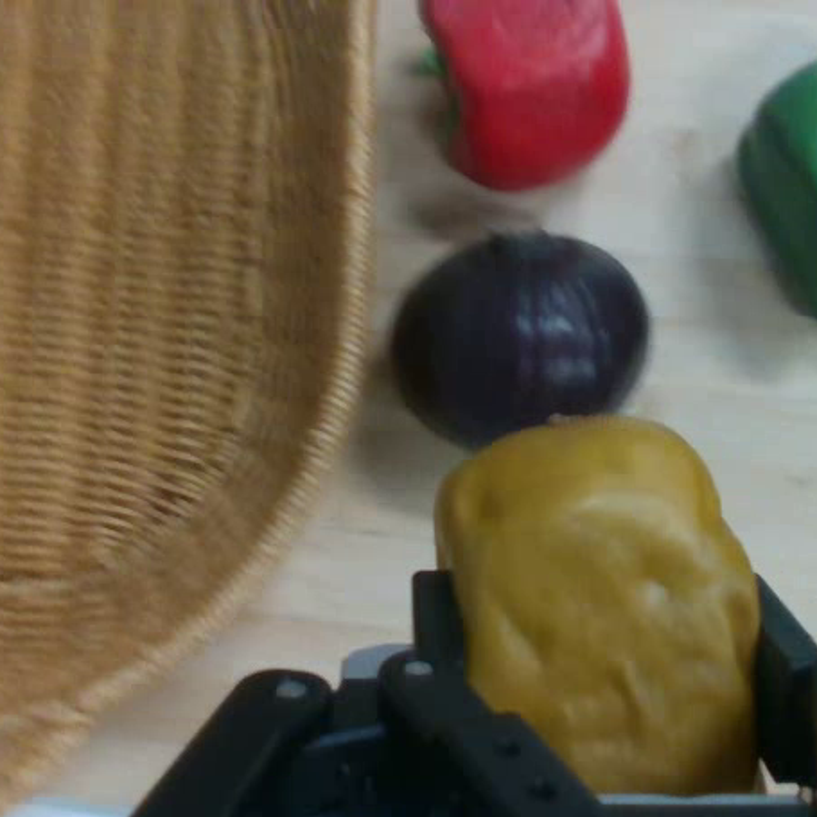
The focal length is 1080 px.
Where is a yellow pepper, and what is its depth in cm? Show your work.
Position in the image: (600, 591)
Opposite edges: (458, 605), (760, 605)
Span in pixels = 760 − 458 = 302 px
Real span ≈ 4.3 cm
Distance from the camera = focal length × real span ÷ span in pixels = 1080 × 4.3 ÷ 302 = 15.4 cm
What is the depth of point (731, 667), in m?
0.151
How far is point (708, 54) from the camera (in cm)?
39.7
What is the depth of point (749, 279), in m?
0.382
